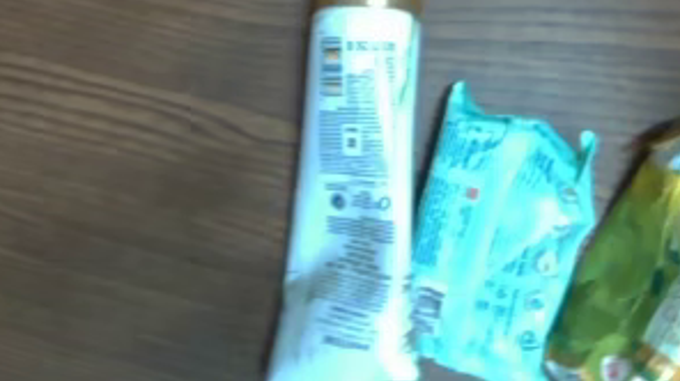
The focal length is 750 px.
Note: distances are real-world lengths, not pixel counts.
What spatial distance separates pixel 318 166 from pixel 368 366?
9.1cm

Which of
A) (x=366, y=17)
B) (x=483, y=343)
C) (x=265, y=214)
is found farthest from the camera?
(x=265, y=214)

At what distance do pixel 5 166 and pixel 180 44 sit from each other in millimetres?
106

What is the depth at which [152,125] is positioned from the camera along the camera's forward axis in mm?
366

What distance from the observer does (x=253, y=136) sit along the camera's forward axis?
366mm

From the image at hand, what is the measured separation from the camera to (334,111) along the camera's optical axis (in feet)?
1.062

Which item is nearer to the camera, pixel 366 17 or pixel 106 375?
pixel 366 17

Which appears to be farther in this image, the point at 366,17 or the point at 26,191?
the point at 26,191

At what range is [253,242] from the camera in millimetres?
368

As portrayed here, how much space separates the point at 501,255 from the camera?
1.121ft

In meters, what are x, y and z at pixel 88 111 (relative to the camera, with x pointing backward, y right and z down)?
(-0.366, -0.124, -0.039)

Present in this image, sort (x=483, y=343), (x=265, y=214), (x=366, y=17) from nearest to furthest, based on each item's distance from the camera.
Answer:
(x=366, y=17) < (x=483, y=343) < (x=265, y=214)

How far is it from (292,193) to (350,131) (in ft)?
0.193

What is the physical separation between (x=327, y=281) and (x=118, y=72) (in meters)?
0.146

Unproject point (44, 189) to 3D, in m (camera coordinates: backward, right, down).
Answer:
(-0.368, -0.146, -0.001)

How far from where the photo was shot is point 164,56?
36.5 cm

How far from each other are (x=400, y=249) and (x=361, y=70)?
78 millimetres

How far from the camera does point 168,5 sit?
364mm

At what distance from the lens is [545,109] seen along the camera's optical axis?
1.191 ft

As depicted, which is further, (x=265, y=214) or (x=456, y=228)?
(x=265, y=214)

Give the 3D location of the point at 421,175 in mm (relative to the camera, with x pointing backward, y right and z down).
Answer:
(-362, 39, -7)

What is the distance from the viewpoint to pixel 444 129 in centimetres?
34.3
